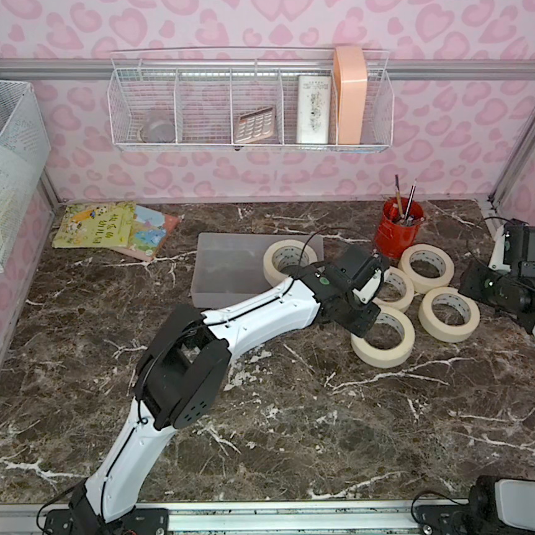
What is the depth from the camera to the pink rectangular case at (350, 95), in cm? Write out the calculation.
Actual span ~ 18.1 cm
Opposite edges: (350, 46), (350, 144)
Apparent span = 144 - 46 = 98 px
Focal length ~ 460 px
Distance = focal length * actual span / apparent span = 460 * 18.1 / 98 = 85.0 cm
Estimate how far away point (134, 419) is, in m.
0.590
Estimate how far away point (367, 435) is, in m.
0.851
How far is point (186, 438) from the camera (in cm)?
85.1
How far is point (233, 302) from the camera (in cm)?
102.5
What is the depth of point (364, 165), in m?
1.192
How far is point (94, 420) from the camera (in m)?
0.876
